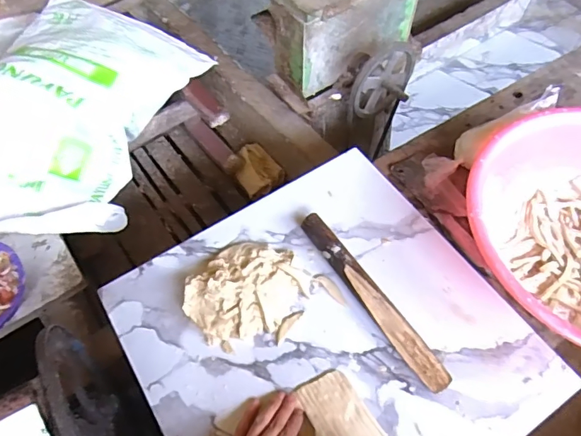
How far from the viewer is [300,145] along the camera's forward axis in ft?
3.69

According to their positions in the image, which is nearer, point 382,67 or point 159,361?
point 159,361

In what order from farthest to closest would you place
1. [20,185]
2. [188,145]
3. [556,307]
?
[188,145], [20,185], [556,307]

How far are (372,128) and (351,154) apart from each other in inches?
22.03

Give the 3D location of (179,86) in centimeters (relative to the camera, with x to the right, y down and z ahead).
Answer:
(-27.4, -32.5, 114.7)

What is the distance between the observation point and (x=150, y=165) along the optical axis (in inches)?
51.73

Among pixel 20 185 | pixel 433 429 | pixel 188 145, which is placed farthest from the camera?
pixel 188 145

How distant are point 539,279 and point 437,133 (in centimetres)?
32.4

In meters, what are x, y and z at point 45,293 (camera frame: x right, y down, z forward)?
(-0.486, 0.150, 0.924)

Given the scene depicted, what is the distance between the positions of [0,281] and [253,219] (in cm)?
49.2

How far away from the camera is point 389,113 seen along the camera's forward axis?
4.374 ft

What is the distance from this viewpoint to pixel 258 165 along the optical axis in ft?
4.10

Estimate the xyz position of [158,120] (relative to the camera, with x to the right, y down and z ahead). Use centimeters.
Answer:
(-34.6, -25.5, 121.9)

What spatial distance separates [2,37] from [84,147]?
54.9 cm

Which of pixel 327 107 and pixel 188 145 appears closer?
pixel 327 107

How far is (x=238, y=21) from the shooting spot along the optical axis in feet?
5.88

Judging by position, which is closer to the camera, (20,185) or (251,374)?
(251,374)

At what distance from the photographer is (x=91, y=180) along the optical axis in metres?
1.03

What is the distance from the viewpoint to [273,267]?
69.0cm

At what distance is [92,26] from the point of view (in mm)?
1095

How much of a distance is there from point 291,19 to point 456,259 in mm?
625

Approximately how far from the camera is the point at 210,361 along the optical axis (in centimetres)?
63.9

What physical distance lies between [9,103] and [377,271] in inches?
31.72
